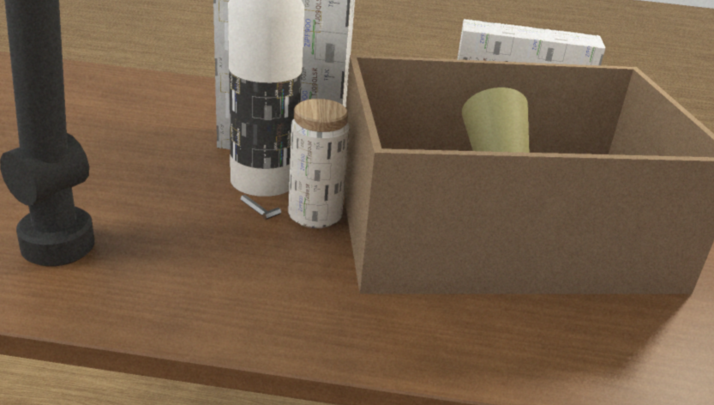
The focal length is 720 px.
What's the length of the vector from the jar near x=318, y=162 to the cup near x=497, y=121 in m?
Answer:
0.216
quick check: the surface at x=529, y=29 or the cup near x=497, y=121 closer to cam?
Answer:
cup near x=497, y=121
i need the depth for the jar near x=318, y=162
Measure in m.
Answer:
0.815
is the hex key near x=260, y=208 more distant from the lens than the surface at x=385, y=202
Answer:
yes
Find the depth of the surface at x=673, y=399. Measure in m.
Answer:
0.672
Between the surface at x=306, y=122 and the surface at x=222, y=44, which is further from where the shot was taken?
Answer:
surface at x=222, y=44
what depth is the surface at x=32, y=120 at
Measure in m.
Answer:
0.686
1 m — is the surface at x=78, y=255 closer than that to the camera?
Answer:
yes
